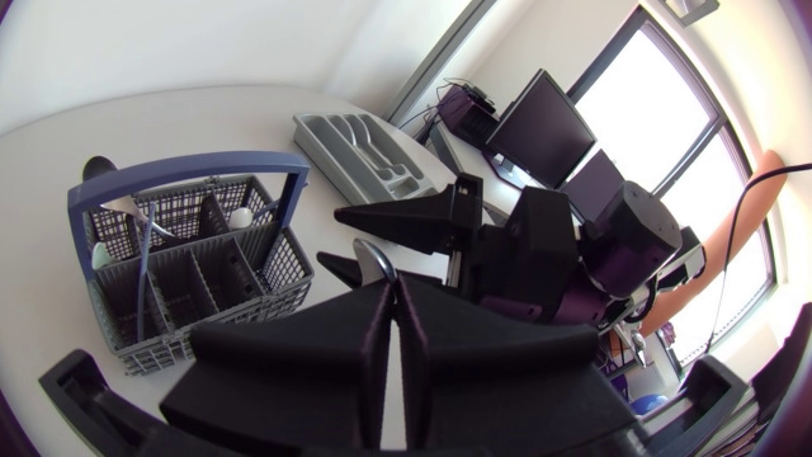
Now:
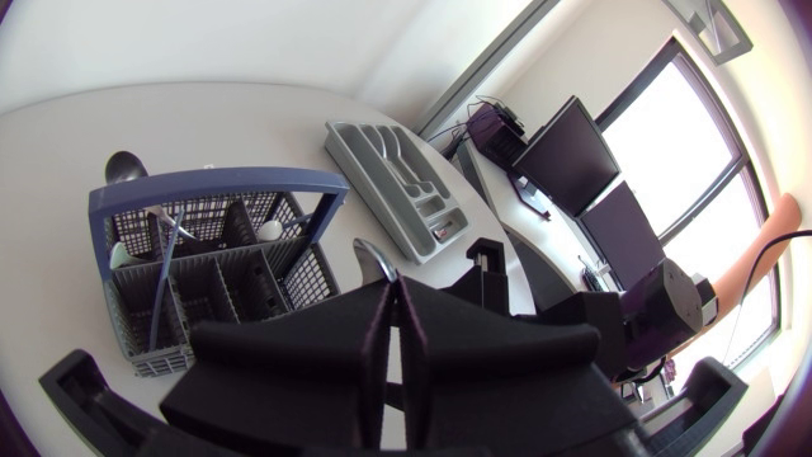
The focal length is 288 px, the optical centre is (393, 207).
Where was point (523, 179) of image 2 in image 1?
[499, 156]
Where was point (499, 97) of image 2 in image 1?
[467, 77]
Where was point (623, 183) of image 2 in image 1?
[600, 151]
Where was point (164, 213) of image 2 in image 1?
[140, 213]
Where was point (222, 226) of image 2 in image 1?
[198, 223]
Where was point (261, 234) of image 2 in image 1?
[233, 223]
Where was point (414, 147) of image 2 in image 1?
[383, 133]
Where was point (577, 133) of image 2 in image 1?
[549, 106]
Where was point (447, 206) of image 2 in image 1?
[421, 186]
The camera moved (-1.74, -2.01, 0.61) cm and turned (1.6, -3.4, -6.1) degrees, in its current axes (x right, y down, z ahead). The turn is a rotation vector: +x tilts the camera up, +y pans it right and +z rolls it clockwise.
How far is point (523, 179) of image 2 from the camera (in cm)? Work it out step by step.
Same point in image 1: (499, 156)
Lens distortion: too large to triangulate
Depth by eye ≈ 155.8 cm
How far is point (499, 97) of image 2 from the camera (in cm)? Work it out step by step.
Same point in image 1: (467, 77)
Lens distortion: too large to triangulate
Depth by eye ≈ 200.8 cm
